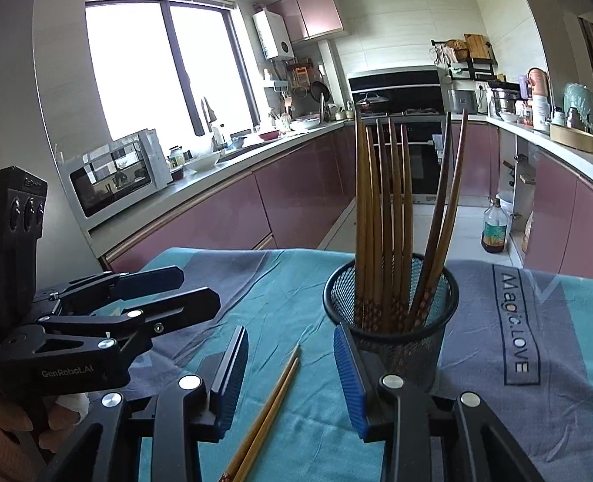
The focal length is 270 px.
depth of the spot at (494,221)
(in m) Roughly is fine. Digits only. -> 1.3
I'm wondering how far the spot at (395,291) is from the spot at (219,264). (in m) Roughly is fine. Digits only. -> 0.3
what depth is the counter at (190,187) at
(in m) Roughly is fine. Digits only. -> 0.8
